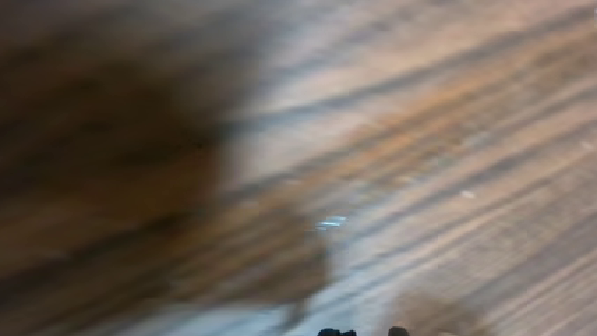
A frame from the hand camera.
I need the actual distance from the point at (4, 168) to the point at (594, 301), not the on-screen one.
They're about 0.168 m apart.

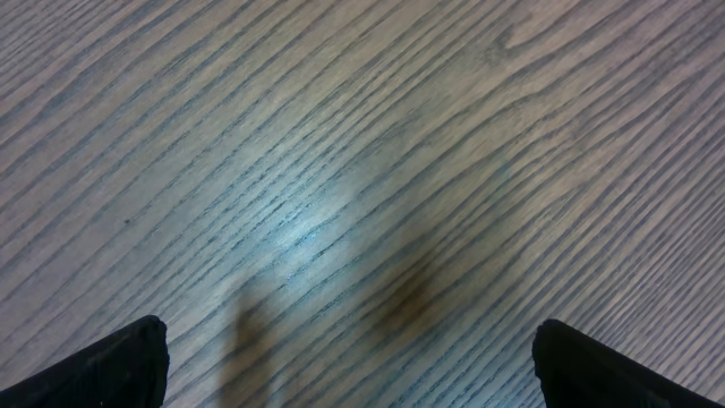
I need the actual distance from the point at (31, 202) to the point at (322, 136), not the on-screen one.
They're about 0.125 m apart.

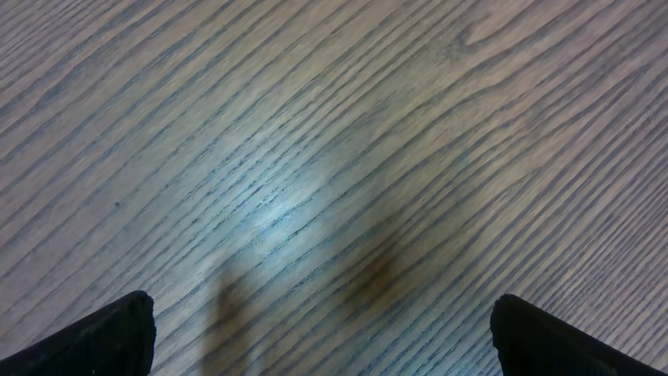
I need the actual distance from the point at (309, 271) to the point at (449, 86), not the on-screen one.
They're about 0.108 m apart.

